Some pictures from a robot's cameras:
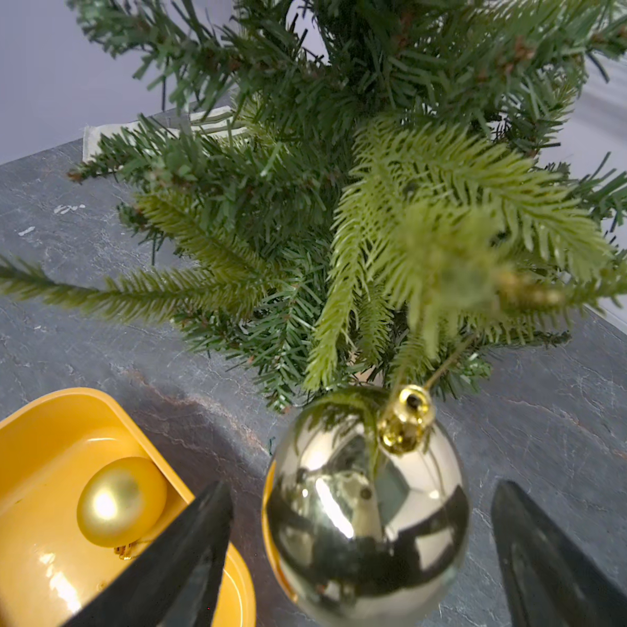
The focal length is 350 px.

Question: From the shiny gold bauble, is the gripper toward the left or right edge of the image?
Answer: right

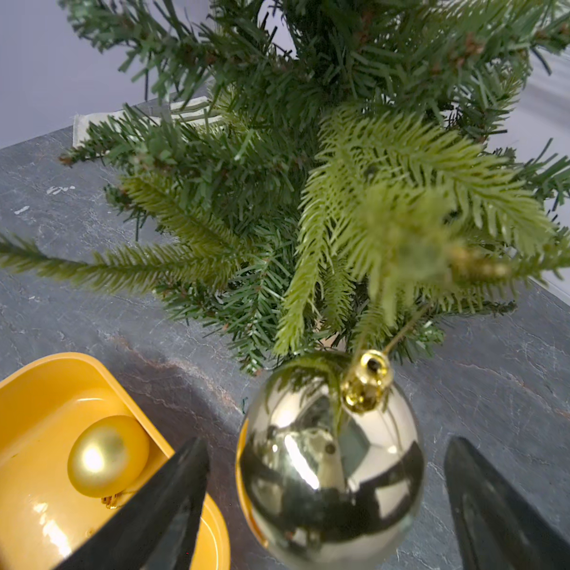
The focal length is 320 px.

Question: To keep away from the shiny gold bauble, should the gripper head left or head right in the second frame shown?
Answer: right

